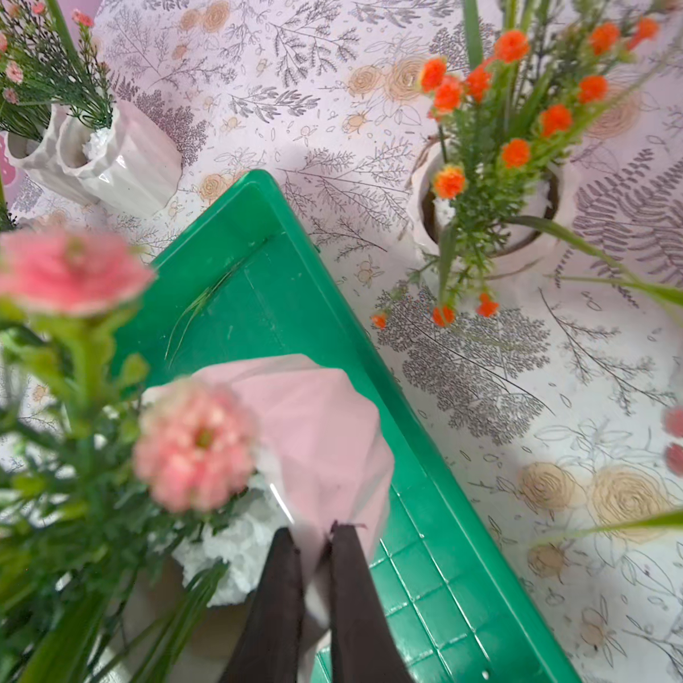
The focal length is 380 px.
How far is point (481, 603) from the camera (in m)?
0.238
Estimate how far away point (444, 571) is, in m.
0.249
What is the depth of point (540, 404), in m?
0.246
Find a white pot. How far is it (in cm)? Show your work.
Position in the image: (131, 172)
Endpoints: (91, 192), (152, 121)
Size in the image = sqrt((152 - 91)**2 + (192 - 121)**2) = 94 px
Actual size ~ 8.8 cm
Depth = focal length * actual size / size in the image = 380 * 8.8 / 94 = 35.6 cm
